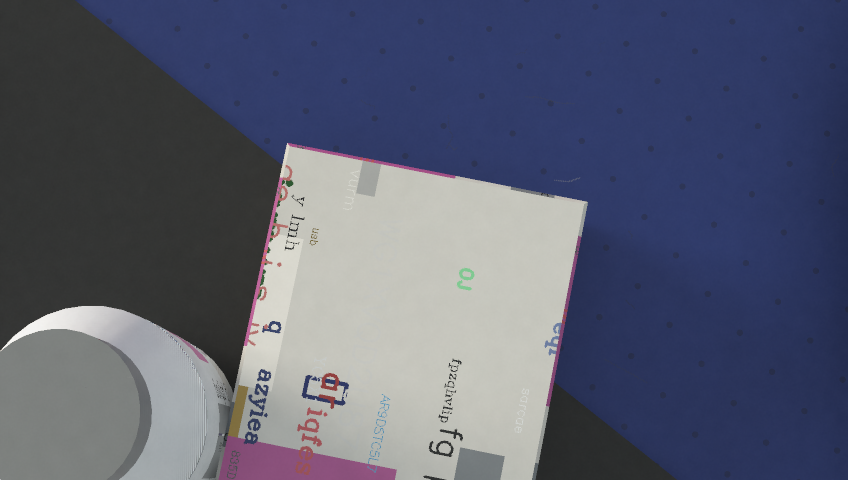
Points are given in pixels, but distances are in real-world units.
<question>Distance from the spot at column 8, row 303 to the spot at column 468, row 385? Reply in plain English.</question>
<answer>As the crow flies, the spot at column 468, row 385 to the spot at column 8, row 303 is 11.3 cm.</answer>
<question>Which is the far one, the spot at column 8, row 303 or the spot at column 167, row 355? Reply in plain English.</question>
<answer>Between the spot at column 8, row 303 and the spot at column 167, row 355, the greater distance from the camera belongs to the spot at column 8, row 303.</answer>
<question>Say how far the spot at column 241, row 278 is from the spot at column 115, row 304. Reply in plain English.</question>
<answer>Going straight from the spot at column 241, row 278 to the spot at column 115, row 304 covers 3.0 cm.</answer>
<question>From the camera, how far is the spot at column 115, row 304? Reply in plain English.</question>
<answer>In camera coordinates, the spot at column 115, row 304 has a depth of 40.0 cm.</answer>
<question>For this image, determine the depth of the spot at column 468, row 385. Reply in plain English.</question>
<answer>From the lens, the spot at column 468, row 385 is about 36.9 cm away.</answer>
